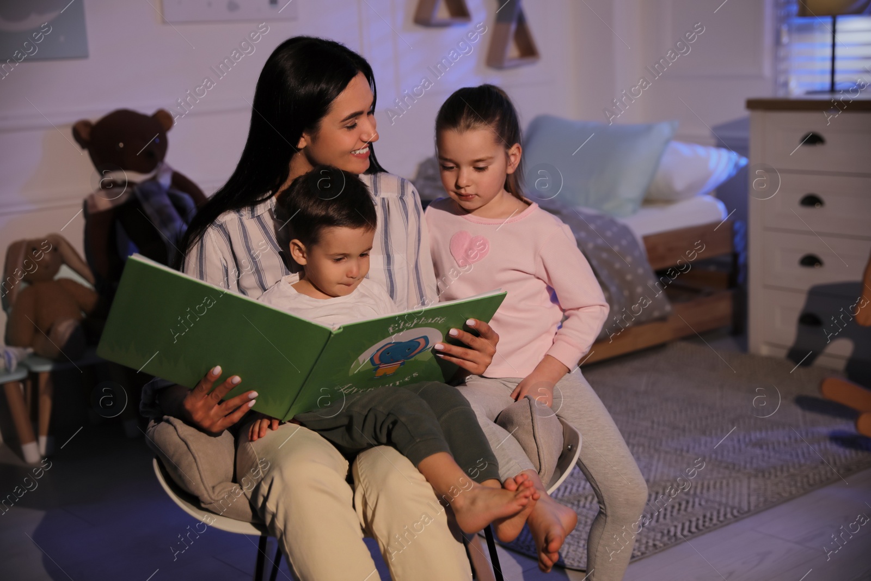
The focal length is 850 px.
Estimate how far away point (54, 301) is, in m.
2.551
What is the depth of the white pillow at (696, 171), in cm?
325.0
